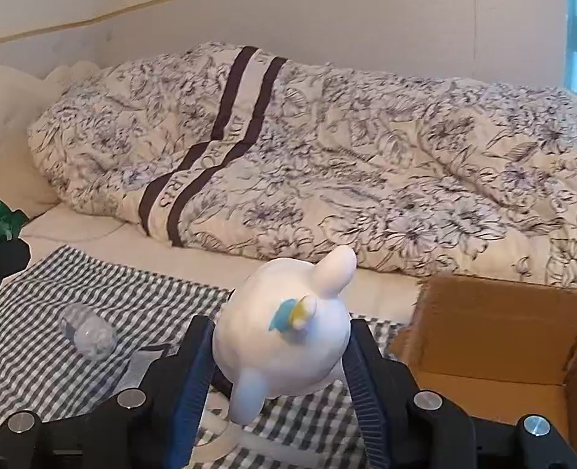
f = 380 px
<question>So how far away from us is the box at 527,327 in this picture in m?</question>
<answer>0.342 meters</answer>
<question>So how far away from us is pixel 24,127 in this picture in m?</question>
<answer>1.224 meters</answer>
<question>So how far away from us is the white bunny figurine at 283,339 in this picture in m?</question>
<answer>0.092 meters</answer>
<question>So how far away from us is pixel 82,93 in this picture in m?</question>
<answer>0.993 meters</answer>
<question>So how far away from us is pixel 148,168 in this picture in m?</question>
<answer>0.870 meters</answer>
